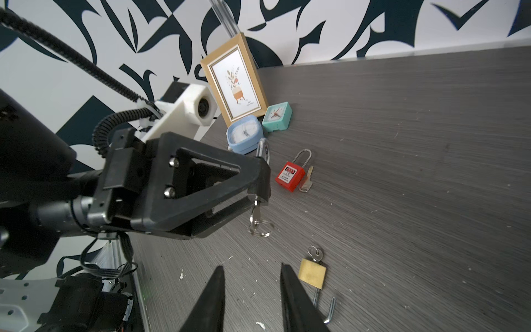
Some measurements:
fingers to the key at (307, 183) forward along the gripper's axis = 23.3 cm.
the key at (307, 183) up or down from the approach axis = Down.
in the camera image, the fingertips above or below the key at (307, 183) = Below.
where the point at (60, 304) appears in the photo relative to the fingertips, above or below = Below.
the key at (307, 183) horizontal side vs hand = Right.
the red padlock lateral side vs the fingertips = Right.
